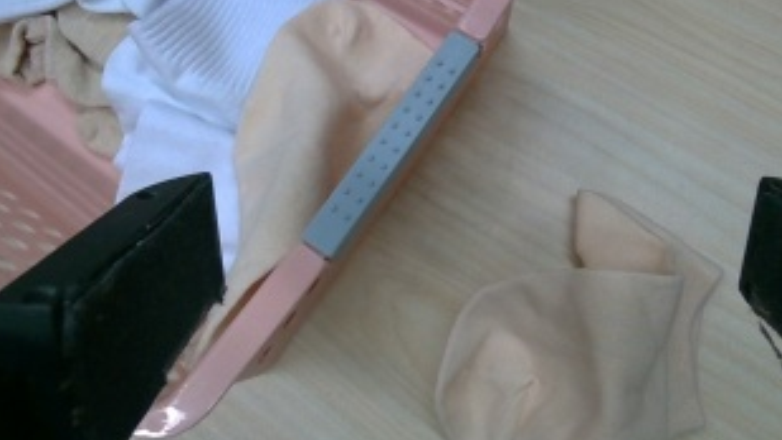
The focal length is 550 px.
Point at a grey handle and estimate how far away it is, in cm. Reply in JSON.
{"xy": [391, 150], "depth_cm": 16.1}
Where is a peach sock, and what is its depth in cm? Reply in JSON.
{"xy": [317, 94], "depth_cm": 21.1}
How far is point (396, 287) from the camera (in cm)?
23.1
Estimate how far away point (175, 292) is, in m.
0.078
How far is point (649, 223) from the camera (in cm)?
23.1
